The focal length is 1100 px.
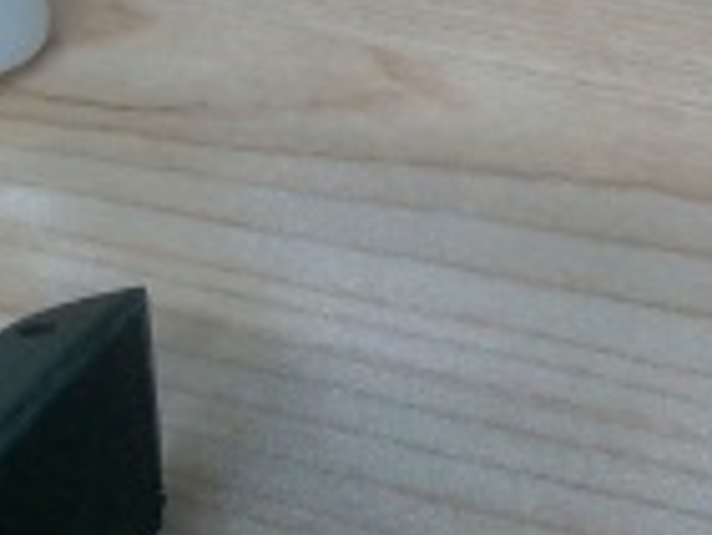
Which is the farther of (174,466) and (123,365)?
(174,466)

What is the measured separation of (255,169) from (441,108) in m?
0.022

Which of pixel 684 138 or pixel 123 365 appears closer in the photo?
pixel 123 365

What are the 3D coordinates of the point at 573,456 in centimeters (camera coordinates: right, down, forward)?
(2.1, 1.8, 10.4)

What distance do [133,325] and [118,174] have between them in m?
0.040

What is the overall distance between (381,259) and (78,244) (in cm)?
3.3

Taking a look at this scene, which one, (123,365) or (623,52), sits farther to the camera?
(623,52)

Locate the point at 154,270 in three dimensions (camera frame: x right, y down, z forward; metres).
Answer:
(-0.021, 0.000, 0.119)

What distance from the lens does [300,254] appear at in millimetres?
118

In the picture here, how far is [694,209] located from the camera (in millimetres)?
116

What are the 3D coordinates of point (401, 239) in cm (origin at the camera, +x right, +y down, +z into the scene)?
(0.5, -0.3, 11.8)

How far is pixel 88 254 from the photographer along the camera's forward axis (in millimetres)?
120

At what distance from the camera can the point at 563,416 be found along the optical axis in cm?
10.6

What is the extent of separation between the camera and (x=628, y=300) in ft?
0.366

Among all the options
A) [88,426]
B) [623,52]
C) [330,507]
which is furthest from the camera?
[623,52]

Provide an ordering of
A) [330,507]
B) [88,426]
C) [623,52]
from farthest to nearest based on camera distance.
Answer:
[623,52] > [330,507] > [88,426]

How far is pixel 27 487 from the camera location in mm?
72

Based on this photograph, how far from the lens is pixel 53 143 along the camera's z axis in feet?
0.421

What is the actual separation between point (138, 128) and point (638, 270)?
5.8 cm

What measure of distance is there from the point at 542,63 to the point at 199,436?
0.191ft

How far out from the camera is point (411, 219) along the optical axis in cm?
11.9

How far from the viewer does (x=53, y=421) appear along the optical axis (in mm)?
75
